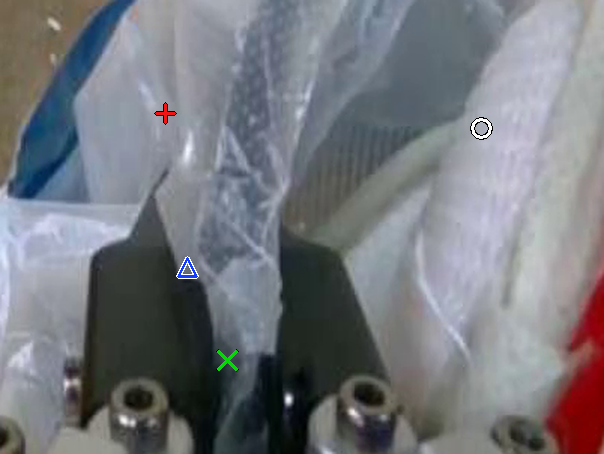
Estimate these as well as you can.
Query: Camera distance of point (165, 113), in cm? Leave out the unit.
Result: 14.6
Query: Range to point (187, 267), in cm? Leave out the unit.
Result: 12.0
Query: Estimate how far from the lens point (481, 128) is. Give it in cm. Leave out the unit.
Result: 14.3
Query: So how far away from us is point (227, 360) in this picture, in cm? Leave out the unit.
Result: 11.4
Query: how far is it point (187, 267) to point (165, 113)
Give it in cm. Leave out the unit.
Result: 3.5
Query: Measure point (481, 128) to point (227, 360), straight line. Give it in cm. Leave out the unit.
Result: 5.9
